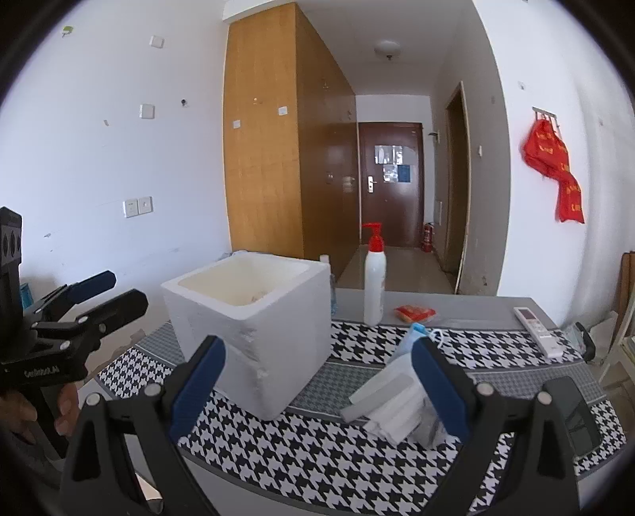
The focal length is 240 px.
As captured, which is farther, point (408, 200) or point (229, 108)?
point (408, 200)

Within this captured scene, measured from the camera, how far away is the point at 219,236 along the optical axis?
1.612 m

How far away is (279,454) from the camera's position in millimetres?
217

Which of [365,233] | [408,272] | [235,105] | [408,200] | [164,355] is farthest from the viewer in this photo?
[365,233]

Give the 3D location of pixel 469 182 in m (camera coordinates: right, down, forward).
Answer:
(1.298, -0.752, 1.692)

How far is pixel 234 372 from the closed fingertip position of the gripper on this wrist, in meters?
0.171

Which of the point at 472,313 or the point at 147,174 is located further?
the point at 147,174

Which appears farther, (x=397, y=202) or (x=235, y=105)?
(x=397, y=202)

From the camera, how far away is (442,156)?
103.21 inches

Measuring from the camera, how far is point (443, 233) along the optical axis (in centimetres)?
274.9

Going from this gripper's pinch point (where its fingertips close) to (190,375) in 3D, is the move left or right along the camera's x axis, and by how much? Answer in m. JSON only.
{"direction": "left", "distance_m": 0.049}

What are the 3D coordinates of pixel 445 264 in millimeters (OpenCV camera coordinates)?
(1543, -74, 2667)

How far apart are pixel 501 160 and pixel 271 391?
1.606 metres

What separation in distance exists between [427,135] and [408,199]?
1128mm

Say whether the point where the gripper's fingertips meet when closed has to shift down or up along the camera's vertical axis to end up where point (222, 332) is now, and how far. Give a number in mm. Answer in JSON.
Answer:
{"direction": "down", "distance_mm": 26}

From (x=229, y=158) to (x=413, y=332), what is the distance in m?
1.681

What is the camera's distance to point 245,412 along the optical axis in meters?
0.278

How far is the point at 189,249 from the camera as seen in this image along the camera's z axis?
1.350 meters

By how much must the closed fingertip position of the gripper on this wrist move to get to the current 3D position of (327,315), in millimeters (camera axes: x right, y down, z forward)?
(13, 31, 226)

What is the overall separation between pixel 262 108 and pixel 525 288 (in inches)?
81.08

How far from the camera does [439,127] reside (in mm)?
2559

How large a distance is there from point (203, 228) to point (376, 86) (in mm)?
3200

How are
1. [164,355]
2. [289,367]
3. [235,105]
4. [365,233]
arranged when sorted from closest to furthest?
1. [289,367]
2. [164,355]
3. [235,105]
4. [365,233]

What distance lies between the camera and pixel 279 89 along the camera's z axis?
1255mm

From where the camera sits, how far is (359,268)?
2.970 meters

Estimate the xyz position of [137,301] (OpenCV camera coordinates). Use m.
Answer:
(-0.116, 0.020, 0.124)

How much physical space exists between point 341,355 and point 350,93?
11.922 ft
